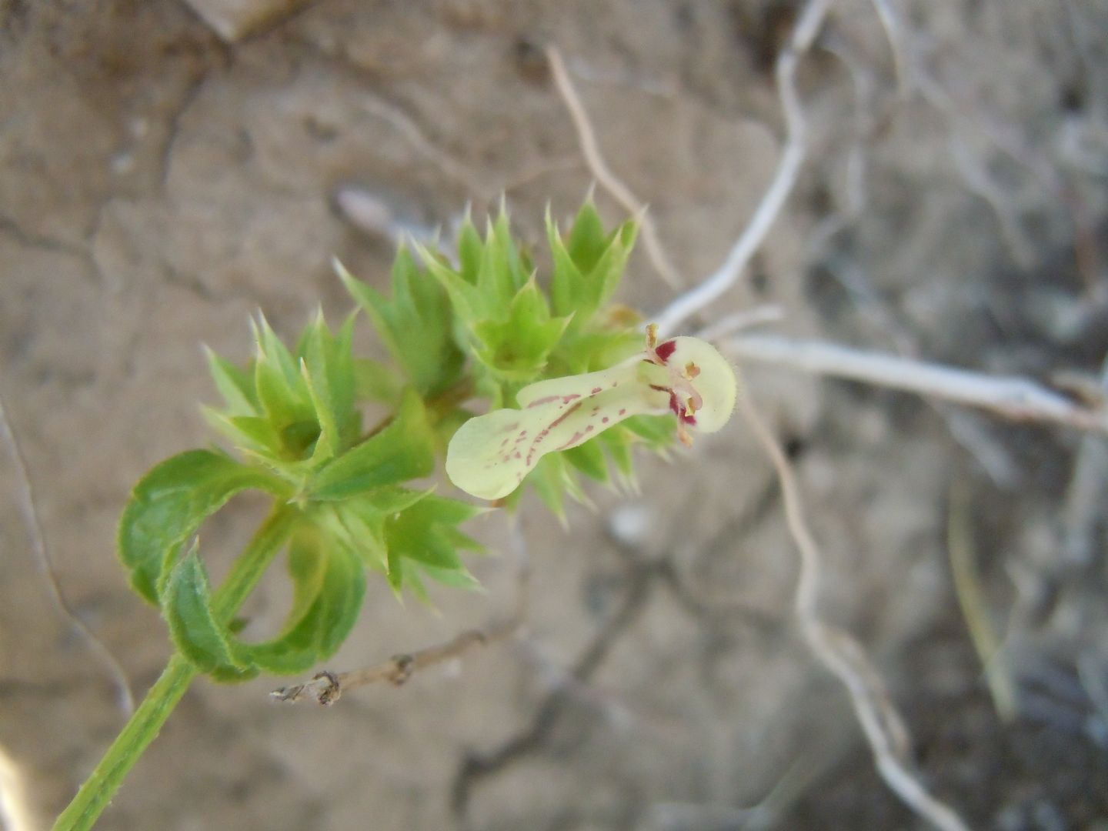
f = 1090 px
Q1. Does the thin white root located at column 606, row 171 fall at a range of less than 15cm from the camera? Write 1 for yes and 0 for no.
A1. 1

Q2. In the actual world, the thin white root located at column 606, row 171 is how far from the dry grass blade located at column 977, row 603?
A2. 4.6cm.

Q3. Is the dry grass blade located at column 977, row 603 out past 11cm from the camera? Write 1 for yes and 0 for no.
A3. 0

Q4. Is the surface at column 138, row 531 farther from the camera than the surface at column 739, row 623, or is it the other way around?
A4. The surface at column 739, row 623.

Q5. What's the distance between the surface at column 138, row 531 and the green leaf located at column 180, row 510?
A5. 0.2cm.

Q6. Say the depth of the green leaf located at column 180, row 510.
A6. 5.1cm.

